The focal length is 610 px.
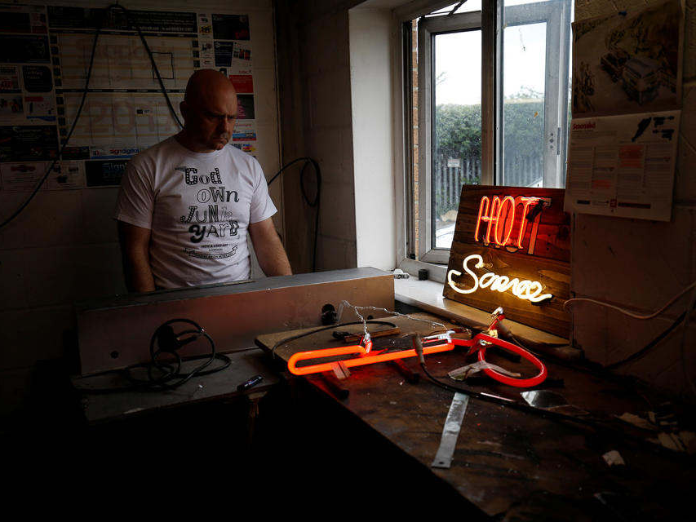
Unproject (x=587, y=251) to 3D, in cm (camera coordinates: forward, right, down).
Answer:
(166, 65, -3)

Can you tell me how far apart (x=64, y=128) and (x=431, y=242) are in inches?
74.7

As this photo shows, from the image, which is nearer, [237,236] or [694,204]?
[694,204]

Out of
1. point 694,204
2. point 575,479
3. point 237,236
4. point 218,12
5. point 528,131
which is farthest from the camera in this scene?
point 218,12

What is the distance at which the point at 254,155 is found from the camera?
3.46 m

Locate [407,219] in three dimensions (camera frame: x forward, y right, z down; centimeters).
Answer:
(305, 30, -21)

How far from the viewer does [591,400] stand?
4.74 ft

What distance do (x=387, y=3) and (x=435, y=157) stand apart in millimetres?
736

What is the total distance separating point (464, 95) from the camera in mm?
2597

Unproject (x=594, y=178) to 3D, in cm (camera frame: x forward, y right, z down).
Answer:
(161, 65, -22)

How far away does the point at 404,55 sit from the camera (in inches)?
116

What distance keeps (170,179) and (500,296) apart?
4.66 ft

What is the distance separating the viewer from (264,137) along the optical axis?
11.5 ft

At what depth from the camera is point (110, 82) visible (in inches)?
121

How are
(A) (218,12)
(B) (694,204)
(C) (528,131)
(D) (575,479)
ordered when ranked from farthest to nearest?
(A) (218,12)
(C) (528,131)
(B) (694,204)
(D) (575,479)

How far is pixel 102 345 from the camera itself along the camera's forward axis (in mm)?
1876

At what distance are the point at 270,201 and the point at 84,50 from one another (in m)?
1.22

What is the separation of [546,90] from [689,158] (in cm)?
84

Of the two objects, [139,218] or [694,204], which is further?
[139,218]

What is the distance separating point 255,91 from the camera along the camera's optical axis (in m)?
3.43

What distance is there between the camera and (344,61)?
2.92 m

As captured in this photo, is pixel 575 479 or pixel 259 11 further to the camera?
pixel 259 11

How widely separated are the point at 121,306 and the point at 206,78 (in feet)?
3.68
